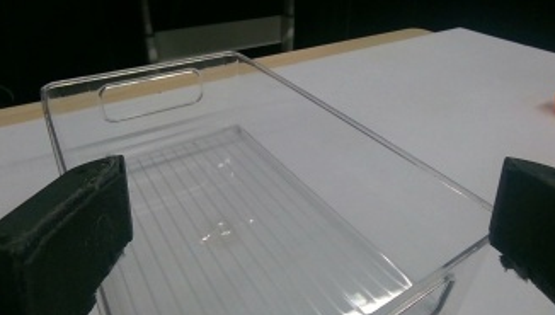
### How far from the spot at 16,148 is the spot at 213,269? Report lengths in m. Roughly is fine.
Measured point to point, the spot at 213,269 and the spot at 16,148 are 0.24 metres apart.

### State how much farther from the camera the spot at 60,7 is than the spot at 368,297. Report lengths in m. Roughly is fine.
From the viewpoint, the spot at 60,7 is farther than the spot at 368,297 by approximately 1.02 metres.

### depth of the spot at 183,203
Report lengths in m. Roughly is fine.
The scene depth at the spot at 183,203 is 0.28 metres.

